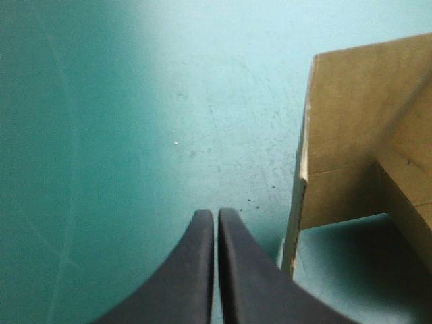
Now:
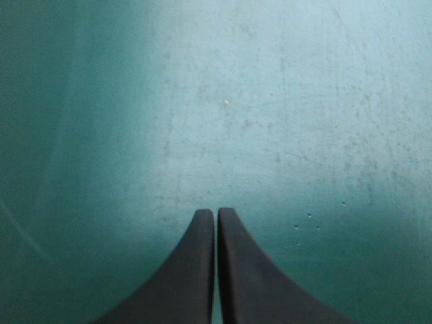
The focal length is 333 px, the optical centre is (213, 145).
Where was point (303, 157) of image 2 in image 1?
[237, 164]
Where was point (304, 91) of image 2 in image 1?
[230, 121]
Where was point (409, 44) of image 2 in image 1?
[302, 68]
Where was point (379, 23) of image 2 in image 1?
[276, 62]
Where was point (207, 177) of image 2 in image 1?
[171, 194]
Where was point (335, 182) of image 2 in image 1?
[264, 174]
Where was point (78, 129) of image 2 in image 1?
[81, 186]
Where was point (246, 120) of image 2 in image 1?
[192, 151]
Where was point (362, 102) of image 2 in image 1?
[274, 117]
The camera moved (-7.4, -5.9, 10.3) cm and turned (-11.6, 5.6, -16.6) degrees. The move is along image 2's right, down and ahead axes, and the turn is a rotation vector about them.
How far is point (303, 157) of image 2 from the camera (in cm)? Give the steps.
Same point in image 1: (237, 164)
Lens distortion: small
Without the rotation = (237, 164) rotated by (11.6, -5.6, 16.6) degrees = (208, 99)
Disparity in x = 208 - 303 = -95 px
Pixels from centre = 208 - 213 = -5 px
Depth = (focal length × move right - pixels from centre × move ahead) / disparity = (333 × (-7.4) - (-5) × 10.3) / (-95) = (-2464.2 - (-51.5)) / (-95) = -2412.7 / (-95) = 25.4 cm
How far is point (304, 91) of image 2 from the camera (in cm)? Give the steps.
Same point in image 1: (230, 121)
Lens distortion: small
Without the rotation = (230, 121) rotated by (11.6, -5.6, 16.6) degrees = (214, 54)
Disparity in x = 214 - 304 = -90 px
Pixels from centre = 214 - 213 = 1 px
Depth = (focal length × move right - pixels from centre × move ahead) / disparity = (333 × (-7.4) - 1 × 10.3) / (-90) = (-2464.2 - 10.3) / (-90) = -2474.5 / (-90) = 27.5 cm
